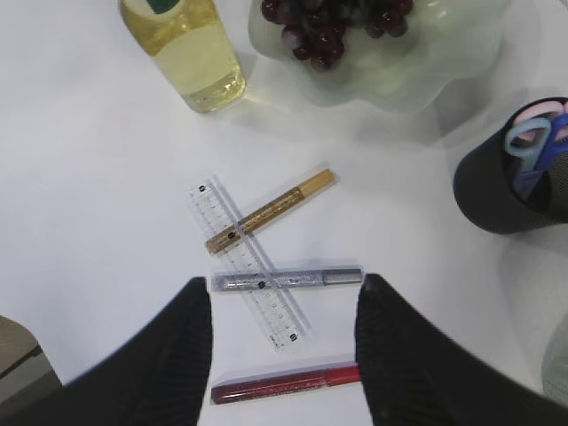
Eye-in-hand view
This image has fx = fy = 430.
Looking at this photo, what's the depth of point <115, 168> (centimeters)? 41.6 cm.
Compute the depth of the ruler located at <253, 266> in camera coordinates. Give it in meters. About 0.383 m.
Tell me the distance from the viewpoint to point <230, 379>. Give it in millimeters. It's about 373 mm away.
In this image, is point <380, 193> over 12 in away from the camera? yes
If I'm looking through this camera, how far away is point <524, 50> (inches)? It's 15.8 in away.
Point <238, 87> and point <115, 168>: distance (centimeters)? Roughly 13.9 cm.
